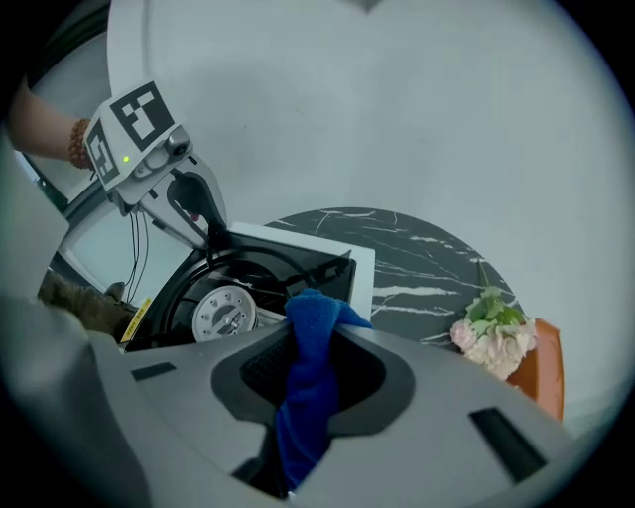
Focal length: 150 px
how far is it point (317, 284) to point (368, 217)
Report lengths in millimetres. About 286 millimetres.
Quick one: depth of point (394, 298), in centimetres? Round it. About 22 centimetres.
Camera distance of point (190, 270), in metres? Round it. About 0.16 metres.
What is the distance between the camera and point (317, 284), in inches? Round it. About 6 inches.
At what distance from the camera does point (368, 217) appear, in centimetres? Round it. About 37 centimetres.
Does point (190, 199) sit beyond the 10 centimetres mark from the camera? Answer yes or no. Yes.
